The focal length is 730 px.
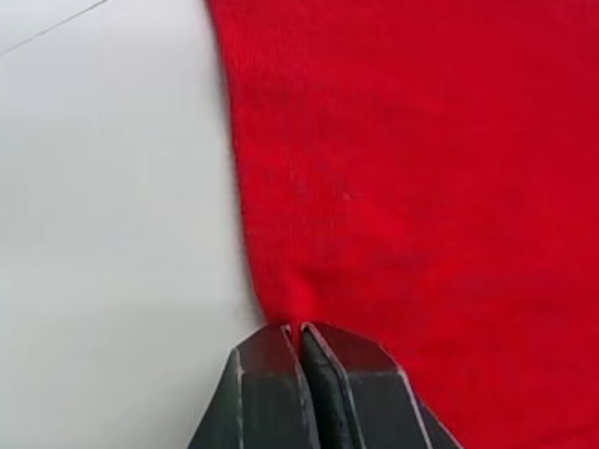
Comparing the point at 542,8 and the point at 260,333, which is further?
the point at 542,8

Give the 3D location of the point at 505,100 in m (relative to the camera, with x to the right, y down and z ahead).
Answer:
(0.034, -0.021, 0.129)

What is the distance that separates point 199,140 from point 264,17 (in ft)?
0.084

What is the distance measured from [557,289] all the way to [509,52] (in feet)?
0.155

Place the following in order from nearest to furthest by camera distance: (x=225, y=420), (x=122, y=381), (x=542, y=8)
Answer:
(x=225, y=420)
(x=122, y=381)
(x=542, y=8)

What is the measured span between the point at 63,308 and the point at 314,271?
3.5 centimetres

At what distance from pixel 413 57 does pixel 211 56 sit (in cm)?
3.5

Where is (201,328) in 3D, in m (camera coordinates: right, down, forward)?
(-0.014, 0.014, 0.100)

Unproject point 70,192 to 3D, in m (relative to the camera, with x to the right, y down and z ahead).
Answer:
(-0.034, -0.005, 0.106)

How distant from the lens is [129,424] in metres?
0.091

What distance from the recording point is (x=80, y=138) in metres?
0.110

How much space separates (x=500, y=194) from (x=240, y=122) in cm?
4.2

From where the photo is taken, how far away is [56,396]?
3.58 inches

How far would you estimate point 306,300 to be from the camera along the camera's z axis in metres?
0.098

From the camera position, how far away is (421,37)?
131 millimetres

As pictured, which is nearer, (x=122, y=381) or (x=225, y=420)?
(x=225, y=420)

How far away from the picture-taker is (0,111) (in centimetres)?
11.0

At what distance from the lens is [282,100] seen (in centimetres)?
11.6

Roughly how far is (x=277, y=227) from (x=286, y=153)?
13 mm

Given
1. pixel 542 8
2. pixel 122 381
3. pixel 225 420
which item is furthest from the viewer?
pixel 542 8

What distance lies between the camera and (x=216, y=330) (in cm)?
10.0

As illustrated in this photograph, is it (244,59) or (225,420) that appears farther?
(244,59)

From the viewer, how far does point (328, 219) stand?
106mm
